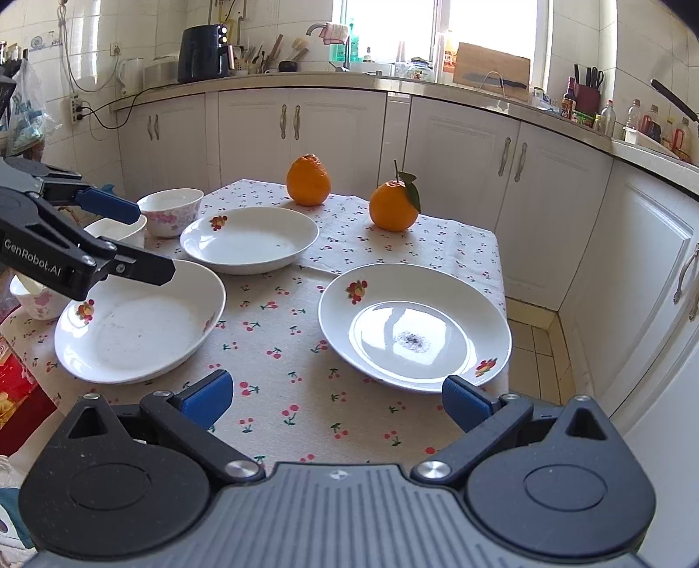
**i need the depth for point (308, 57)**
1376 millimeters.

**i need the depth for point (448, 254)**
466 millimeters.

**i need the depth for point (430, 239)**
514 millimeters.

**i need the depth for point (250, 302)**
341 millimeters.

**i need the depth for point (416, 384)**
243 millimeters.

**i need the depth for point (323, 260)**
424 millimeters.

